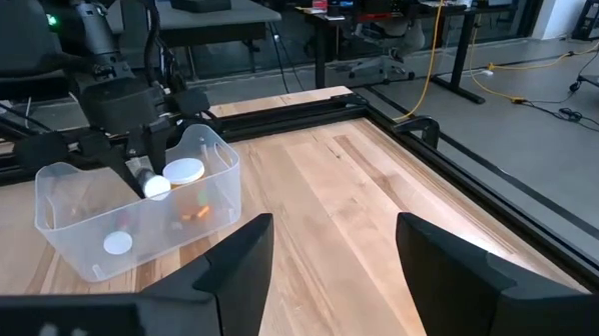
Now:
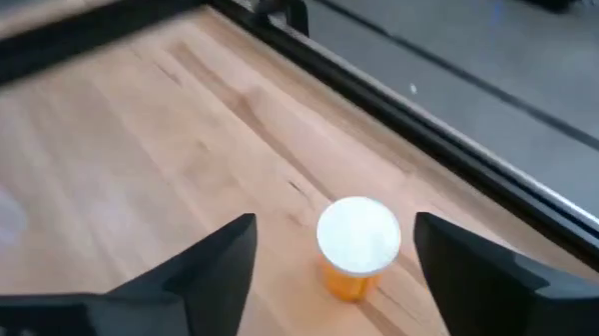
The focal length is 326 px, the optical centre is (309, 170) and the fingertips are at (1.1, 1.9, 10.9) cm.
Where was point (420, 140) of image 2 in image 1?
[521, 230]
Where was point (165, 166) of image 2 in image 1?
[328, 206]
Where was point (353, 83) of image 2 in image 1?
[469, 181]
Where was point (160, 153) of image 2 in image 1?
[325, 197]
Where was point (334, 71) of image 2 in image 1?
[453, 169]
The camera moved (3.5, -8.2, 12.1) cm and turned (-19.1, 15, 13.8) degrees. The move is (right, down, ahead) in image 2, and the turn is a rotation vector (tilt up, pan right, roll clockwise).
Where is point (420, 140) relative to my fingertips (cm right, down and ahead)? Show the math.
In image 1: (521, 230)
Lens distortion: small
Without the rotation = (521, 230) rotated by (19.1, -15, -13.8) degrees = (412, 83)
Parallax in y = 83 − 140 = -57 px
Pixels from centre = 83 − 170 = -87 px
Depth = (focal length × move down − pixels from centre × move ahead) ÷ parallax = (326 × (-8.2) − (-87) × 12.1) ÷ (-57) = (-2673.2 − (-1052.7)) ÷ (-57) = -1620.5 ÷ (-57) = 28.4 cm
Right of the camera = (x − centre x) × depth ÷ focal length = (420 − 309) × 28.4 ÷ 326 = 9.7 cm
Down from the camera = (y − centre y) × depth ÷ focal length = (140 − 170) × 28.4 ÷ 326 = -2.6 cm
Offset = (right, down, depth) − fingertips = (9.7, -2.6, 28.4) − (1.1, 1.9, 10.9) = (8.6, -4.5, 17.5) cm
Would the fingertips close on that exact spot? no
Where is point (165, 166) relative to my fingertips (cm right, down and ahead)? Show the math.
In image 1: (328, 206)
Lens distortion: small
Without the rotation = (328, 206) rotated by (19.1, -15, -13.8) degrees = (236, 101)
Parallax in x = 236 − 165 = 71 px
Pixels from centre = 236 − 309 = -73 px
Depth = (focal length × move right − pixels from centre × move ahead) ÷ parallax = (326 × 3.5 − (-73) × 12.1) ÷ 71 = (1141 − (-883.3)) ÷ 71 = 2024.3 ÷ 71 = 28.5 cm
Right of the camera = (x − centre x) × depth ÷ focal length = (165 − 309) × 28.5 ÷ 326 = -12.6 cm
Down from the camera = (y − centre y) × depth ÷ focal length = (166 − 170) × 28.5 ÷ 326 = -0.3 cm
Offset = (right, down, depth) − fingertips = (-12.6, -0.3, 28.5) − (1.1, 1.9, 10.9) = (-13.7, -2.2, 17.6) cm
Would the fingertips close on that exact spot? no
